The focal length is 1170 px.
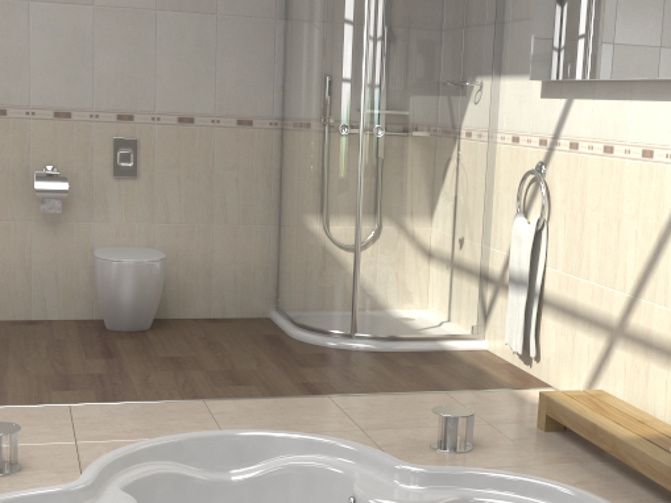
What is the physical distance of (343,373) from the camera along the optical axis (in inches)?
201

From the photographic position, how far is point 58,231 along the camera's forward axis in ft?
19.7

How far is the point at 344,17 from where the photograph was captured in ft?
18.0

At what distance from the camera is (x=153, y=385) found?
478 centimetres

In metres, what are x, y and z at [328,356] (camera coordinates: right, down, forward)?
(-0.03, 0.49, 5.44)

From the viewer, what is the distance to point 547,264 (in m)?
5.04

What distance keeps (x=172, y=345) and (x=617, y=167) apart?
2.28 m

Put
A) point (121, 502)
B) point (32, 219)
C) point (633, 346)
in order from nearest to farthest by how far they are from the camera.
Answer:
1. point (121, 502)
2. point (633, 346)
3. point (32, 219)

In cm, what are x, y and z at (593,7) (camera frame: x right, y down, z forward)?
(99, -94, 449)

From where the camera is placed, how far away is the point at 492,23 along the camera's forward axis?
5532 mm

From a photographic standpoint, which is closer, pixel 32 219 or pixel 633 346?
pixel 633 346

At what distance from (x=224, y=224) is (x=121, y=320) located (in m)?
0.80

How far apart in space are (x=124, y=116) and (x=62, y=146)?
34 centimetres

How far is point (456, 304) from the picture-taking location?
5674mm

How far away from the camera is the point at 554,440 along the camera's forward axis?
4156 mm

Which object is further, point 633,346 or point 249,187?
point 249,187

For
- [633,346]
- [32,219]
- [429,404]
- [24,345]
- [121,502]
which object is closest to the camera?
[121,502]

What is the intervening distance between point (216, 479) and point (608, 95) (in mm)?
2093

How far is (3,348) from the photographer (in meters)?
5.36

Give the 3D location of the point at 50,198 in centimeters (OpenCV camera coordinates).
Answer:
(-138, -26, 584)

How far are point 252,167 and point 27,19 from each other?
1310 millimetres

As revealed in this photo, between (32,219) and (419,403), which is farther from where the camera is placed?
(32,219)

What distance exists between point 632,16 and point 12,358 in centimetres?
296
